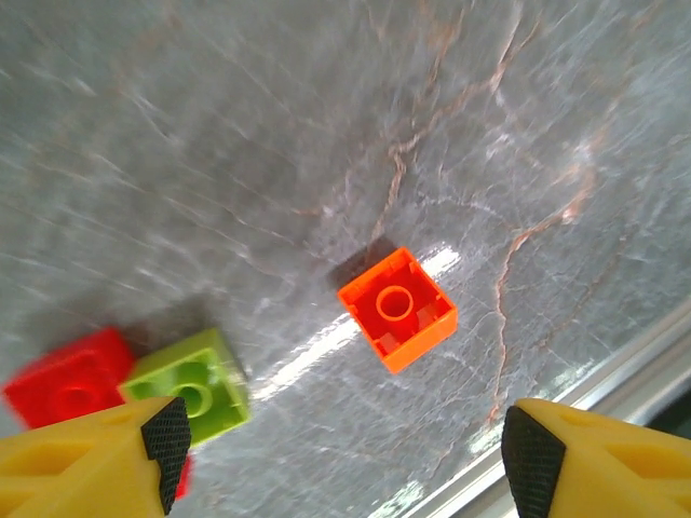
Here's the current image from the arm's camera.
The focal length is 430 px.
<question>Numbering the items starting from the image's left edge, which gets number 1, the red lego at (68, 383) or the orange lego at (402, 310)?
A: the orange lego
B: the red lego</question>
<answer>B</answer>
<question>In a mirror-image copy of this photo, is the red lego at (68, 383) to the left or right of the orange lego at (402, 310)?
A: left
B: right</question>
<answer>B</answer>
